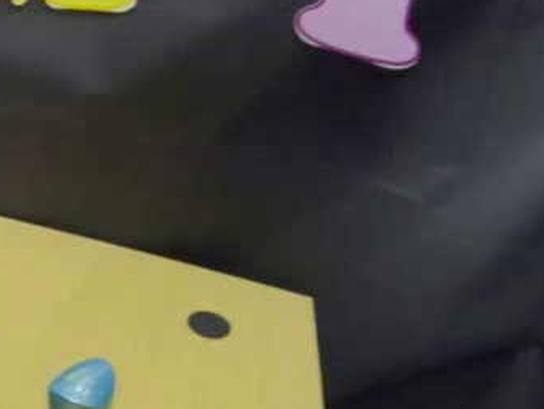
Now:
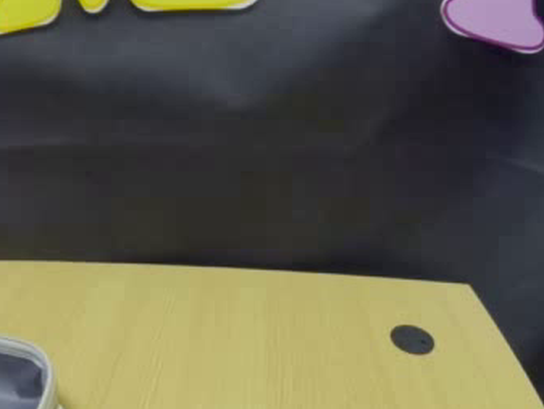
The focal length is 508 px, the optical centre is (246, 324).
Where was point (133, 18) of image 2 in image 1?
[43, 12]
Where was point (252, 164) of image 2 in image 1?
[113, 148]
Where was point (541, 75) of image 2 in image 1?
[417, 95]
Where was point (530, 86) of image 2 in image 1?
[401, 106]
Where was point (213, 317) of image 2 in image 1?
[39, 273]
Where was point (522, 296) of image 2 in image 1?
[365, 322]
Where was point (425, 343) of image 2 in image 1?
[220, 330]
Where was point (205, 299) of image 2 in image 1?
[43, 258]
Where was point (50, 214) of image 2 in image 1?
out of view
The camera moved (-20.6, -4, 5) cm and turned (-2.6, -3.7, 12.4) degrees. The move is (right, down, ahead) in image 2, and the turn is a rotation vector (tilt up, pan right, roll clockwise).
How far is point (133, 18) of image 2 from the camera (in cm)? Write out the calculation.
Match in image 1: (43, 12)
Lens distortion: too large to triangulate
Depth: about 46.9 cm
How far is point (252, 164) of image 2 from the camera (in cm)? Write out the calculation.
Match in image 1: (113, 148)
Lens distortion: too large to triangulate
Depth: about 59.5 cm
